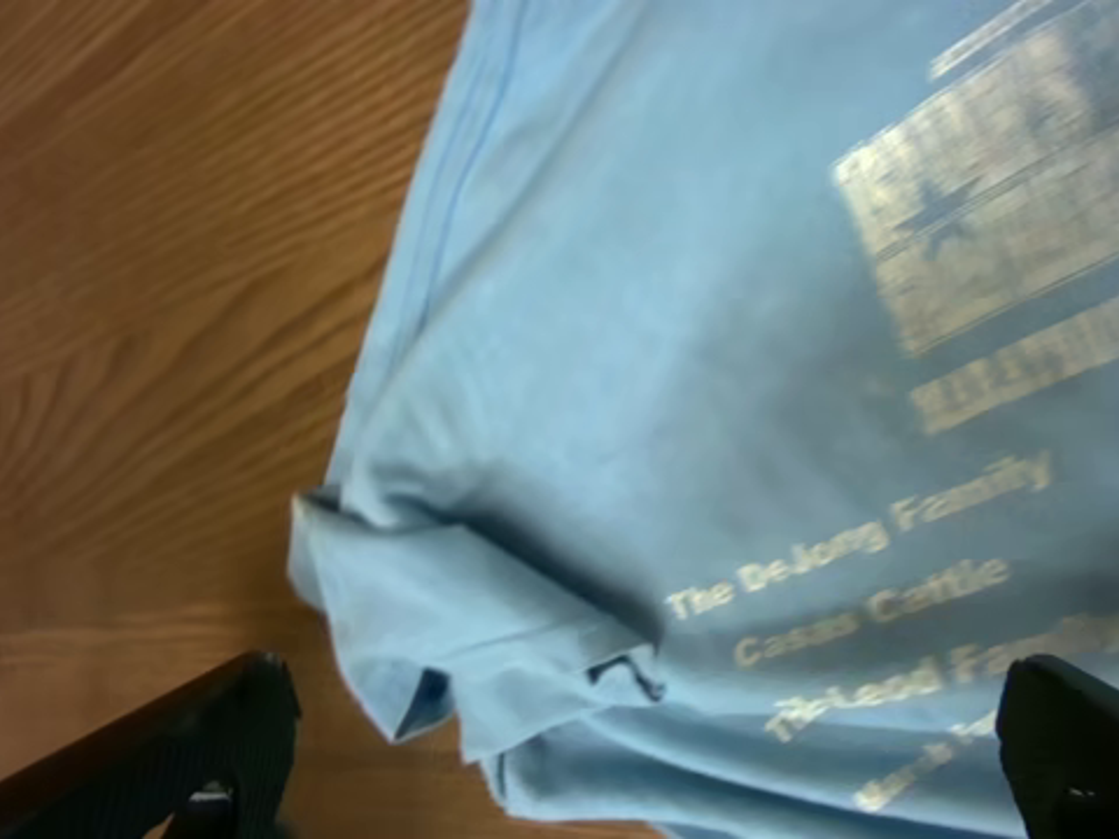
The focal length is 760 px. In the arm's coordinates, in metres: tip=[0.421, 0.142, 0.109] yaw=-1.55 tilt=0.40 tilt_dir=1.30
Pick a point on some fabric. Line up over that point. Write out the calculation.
Fabric: pixel (873, 397)
Spot straight below the gripper: (816, 421)
Error right in the picture ≈ 0.013 m
Error up in the picture ≈ 0.009 m
Picture right, in the arm's axes = (cos(yaw), sin(yaw)) = (cos(-1.55), sin(-1.55)) = (0.021, -1.000)
Picture up, in the arm's axes = (-sin(yaw), cos(yaw)) = (1.000, 0.021)
Move = error right × picture right + error up × picture up = 0.013 × (0.021, -1.000) + 0.009 × (1.000, 0.021) = (0.009, -0.013) m
New position = tip + move = (0.421, 0.142) + (0.009, -0.013) = (0.430, 0.129) m
Distance to move = √(0.009² + (-0.013)²) = 0.016 m
Lined up to begin with (within 0.02 m)? 0.016 < 0.02, so yes
